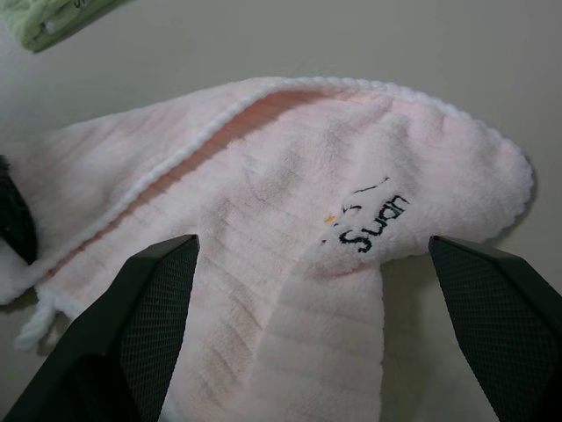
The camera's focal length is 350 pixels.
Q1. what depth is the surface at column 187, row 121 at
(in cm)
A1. 24.4 centimetres

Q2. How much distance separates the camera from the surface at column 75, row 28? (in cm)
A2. 42.9 centimetres

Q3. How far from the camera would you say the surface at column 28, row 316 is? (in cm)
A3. 21.5 centimetres

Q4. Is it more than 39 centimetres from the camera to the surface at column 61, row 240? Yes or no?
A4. no

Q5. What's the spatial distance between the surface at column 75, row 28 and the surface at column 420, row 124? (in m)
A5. 0.444 metres

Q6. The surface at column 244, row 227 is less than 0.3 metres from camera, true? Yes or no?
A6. yes

